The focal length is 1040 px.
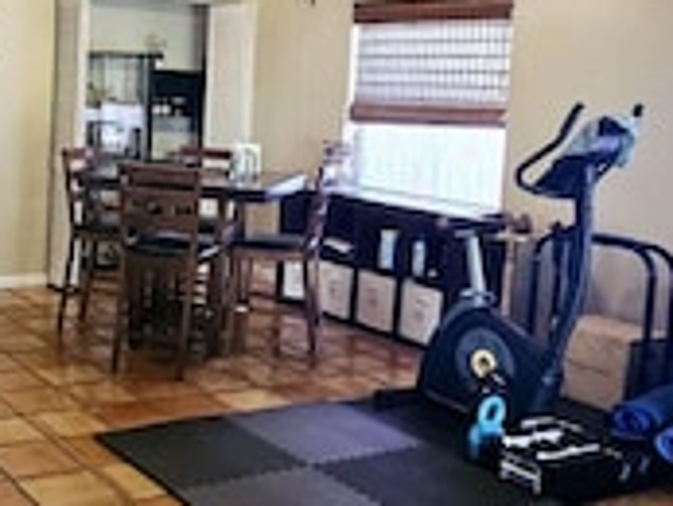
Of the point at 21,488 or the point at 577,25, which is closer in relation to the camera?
the point at 21,488

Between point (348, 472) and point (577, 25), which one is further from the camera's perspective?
point (577, 25)

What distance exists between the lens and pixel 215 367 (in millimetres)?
5080

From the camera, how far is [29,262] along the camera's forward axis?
253 inches

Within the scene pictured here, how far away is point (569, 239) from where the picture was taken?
4438 mm

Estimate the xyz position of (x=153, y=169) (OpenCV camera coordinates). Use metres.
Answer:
(-0.85, -0.38, 4.72)

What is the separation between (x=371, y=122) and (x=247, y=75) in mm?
1006

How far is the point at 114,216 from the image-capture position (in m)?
5.31

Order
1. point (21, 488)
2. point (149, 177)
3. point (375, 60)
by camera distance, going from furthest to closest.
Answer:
point (375, 60)
point (149, 177)
point (21, 488)

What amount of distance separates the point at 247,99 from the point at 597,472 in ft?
12.6

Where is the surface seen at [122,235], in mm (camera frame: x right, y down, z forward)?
(-1028, -81, 4856)

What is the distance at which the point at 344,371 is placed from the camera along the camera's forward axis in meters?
5.23

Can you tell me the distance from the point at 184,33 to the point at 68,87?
3.98 feet

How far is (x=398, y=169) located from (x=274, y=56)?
124cm

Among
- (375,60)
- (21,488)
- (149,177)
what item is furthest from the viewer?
(375,60)

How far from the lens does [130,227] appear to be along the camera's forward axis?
190 inches

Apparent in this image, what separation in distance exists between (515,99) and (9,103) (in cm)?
291

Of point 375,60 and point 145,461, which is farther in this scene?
point 375,60

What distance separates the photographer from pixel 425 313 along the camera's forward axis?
5.71 metres

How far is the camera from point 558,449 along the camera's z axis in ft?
13.0

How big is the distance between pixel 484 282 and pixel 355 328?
48.7 inches

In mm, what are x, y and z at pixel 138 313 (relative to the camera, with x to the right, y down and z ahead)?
(-1048, 315, 5351)

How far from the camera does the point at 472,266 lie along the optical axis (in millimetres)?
4882
